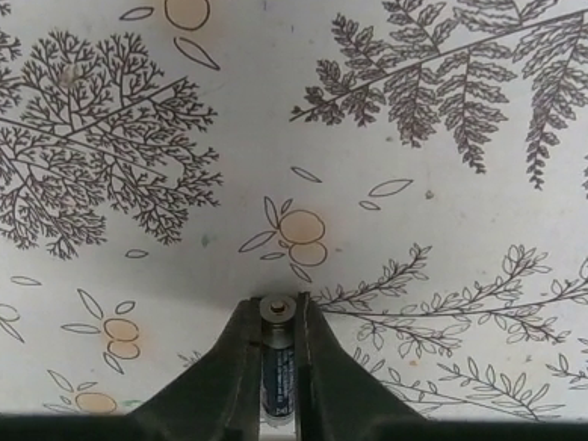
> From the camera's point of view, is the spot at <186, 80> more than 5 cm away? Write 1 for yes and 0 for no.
1
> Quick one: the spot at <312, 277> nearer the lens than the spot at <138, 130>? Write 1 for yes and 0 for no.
0
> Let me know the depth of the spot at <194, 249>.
Approx. 14 cm.
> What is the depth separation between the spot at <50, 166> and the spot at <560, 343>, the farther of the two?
Approx. 2 cm.
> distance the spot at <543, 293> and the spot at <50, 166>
Approx. 12 cm.
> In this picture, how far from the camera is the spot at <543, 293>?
Approx. 14 cm.
